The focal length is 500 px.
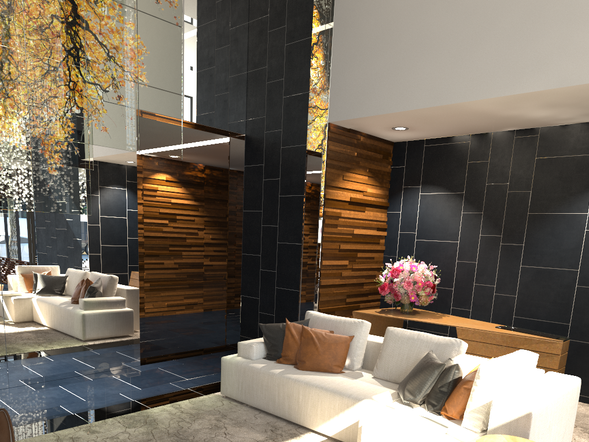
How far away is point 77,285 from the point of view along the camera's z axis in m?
5.13

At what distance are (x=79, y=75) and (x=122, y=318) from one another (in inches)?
97.1

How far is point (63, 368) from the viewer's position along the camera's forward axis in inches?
196

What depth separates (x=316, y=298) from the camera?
5.83 meters

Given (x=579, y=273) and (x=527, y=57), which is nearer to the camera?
(x=527, y=57)

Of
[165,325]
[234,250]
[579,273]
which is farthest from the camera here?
[165,325]

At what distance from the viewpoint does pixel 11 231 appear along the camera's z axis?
4717mm

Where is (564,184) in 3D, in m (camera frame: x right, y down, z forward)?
(2.77, -0.35, 5.34)

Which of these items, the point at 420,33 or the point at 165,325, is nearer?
the point at 420,33

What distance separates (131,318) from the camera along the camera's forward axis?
5554 mm

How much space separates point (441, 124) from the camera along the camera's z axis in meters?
5.68

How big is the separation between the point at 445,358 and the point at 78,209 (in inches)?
126

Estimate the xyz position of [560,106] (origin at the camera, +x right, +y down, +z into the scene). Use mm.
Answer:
(2354, -976, 4772)

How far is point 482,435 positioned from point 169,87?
3.94m

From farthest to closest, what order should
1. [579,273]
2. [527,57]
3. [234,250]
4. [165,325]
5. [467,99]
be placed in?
[165,325]
[234,250]
[579,273]
[467,99]
[527,57]

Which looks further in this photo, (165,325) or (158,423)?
(165,325)

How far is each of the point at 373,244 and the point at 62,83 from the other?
3908 millimetres

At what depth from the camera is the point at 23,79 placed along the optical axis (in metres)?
4.02

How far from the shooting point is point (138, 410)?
414cm

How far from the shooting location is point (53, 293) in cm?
495

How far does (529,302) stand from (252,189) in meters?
3.58

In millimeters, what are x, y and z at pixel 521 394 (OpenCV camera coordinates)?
(1388, 1039, 2893)

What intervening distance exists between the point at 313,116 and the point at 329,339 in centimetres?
278
